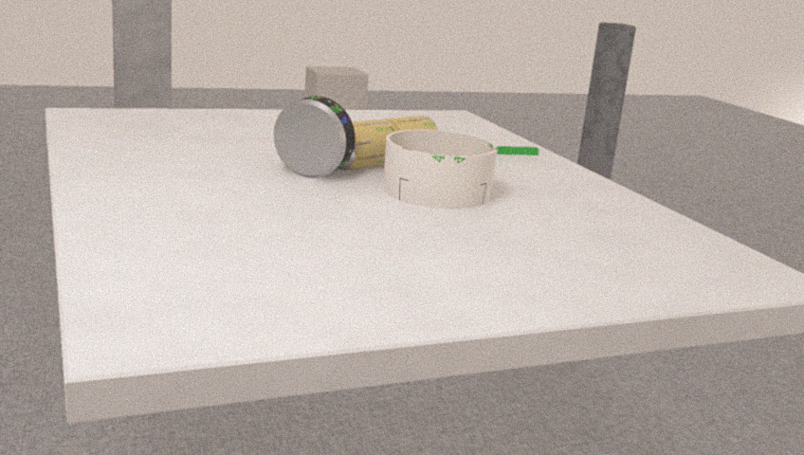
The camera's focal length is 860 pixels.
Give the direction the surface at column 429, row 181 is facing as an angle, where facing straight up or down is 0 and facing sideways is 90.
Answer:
about 88°
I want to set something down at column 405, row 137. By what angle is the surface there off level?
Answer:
about 90°
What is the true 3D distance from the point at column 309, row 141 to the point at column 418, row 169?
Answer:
about 5.2 in
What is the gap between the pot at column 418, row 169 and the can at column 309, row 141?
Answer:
about 1.5 in
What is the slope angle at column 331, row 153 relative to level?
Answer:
about 90°
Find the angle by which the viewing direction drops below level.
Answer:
about 19°
